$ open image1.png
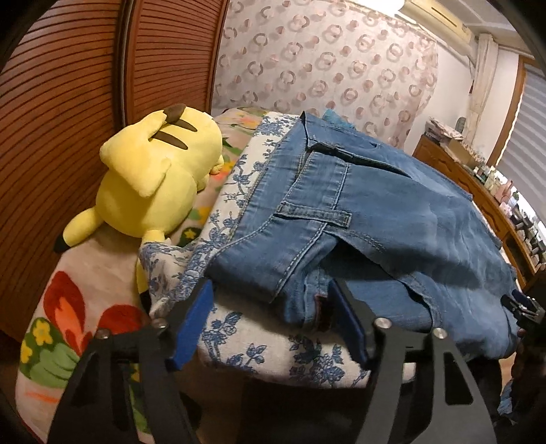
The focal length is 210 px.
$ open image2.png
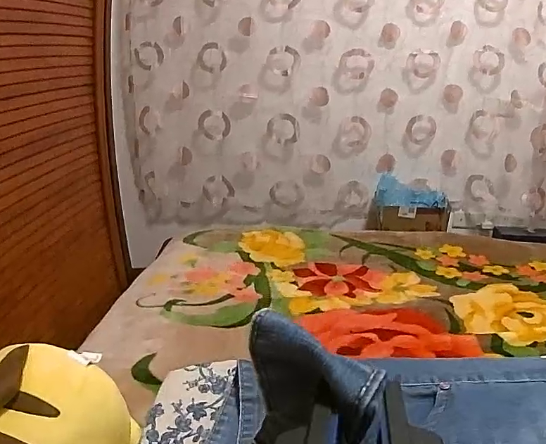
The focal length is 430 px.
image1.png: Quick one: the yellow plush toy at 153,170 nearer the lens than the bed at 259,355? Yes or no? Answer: no
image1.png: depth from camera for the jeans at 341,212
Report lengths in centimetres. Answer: 14.7 cm
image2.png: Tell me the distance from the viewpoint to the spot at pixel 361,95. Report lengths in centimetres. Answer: 189.8 cm
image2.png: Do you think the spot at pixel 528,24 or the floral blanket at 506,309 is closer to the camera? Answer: the floral blanket at 506,309
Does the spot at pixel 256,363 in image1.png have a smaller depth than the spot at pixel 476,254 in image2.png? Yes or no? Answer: yes
